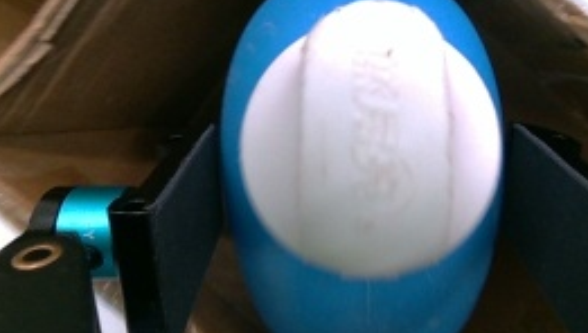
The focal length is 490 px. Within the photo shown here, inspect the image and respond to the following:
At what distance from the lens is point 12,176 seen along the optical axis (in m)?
0.083

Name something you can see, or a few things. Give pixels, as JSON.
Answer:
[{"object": "bottle", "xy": [361, 169]}]

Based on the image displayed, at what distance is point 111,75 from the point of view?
4.72 inches

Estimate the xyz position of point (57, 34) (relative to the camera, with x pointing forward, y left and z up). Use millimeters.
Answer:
(94, 45, 25)

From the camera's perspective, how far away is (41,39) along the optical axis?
9.2 centimetres

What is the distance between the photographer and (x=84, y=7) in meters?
0.095

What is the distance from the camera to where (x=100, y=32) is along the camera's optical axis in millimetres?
104

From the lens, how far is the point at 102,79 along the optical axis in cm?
11.9

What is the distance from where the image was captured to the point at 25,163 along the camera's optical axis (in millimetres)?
104

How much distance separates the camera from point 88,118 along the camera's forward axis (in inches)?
4.99
